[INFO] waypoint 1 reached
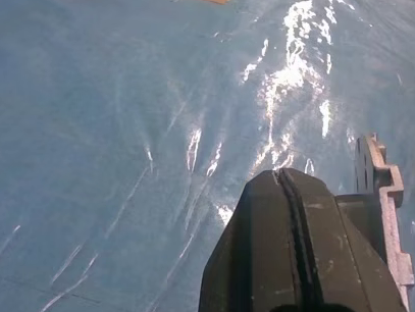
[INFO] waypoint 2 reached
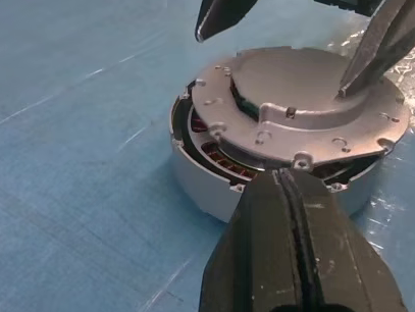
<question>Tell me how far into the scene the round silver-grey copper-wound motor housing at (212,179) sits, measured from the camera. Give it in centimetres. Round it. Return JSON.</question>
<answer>{"estimate_cm": 15}</answer>
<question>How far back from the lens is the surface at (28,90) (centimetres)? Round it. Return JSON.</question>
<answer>{"estimate_cm": 26}</answer>
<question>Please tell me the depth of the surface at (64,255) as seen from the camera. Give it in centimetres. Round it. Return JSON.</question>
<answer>{"estimate_cm": 16}</answer>
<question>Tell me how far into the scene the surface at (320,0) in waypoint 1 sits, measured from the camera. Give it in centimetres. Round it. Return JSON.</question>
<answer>{"estimate_cm": 48}</answer>
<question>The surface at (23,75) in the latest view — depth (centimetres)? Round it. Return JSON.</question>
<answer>{"estimate_cm": 27}</answer>
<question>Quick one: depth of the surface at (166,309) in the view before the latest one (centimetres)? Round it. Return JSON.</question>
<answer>{"estimate_cm": 17}</answer>
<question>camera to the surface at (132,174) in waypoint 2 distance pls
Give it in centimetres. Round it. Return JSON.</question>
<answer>{"estimate_cm": 19}</answer>
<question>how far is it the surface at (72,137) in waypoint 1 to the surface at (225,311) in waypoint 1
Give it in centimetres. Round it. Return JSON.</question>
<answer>{"estimate_cm": 20}</answer>
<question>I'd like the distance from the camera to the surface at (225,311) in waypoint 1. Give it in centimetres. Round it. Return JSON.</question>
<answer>{"estimate_cm": 6}</answer>
